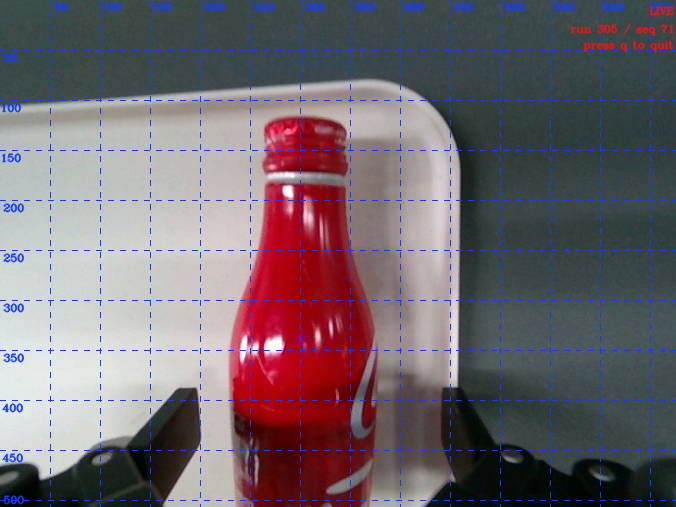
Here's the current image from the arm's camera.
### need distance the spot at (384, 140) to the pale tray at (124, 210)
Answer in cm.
~12.0 cm

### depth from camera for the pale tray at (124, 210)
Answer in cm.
~18.7 cm

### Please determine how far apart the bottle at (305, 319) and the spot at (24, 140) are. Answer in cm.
~16.9 cm

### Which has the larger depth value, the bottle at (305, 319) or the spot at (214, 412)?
the spot at (214, 412)

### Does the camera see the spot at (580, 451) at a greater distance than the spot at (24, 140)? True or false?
false

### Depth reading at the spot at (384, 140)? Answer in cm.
~16.6 cm

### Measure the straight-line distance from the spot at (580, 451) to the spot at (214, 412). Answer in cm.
~15.4 cm

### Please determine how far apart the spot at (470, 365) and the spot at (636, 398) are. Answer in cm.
~6.4 cm

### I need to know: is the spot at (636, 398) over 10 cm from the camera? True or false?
true

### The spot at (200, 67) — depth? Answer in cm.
~17.8 cm

